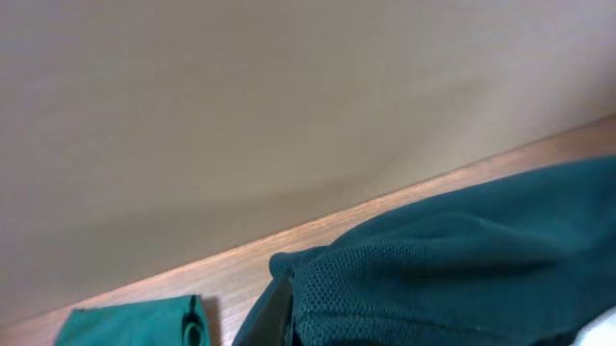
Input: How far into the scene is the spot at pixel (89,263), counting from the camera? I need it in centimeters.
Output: 47.2 cm.
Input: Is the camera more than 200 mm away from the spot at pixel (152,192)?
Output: Yes.
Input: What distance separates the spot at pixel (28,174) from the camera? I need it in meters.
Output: 0.325 m.
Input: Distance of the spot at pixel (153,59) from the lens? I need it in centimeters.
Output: 27.9 cm.
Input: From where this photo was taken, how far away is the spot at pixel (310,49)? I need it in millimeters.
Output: 322 mm.
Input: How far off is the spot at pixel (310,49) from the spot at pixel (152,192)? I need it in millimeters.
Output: 268 mm.
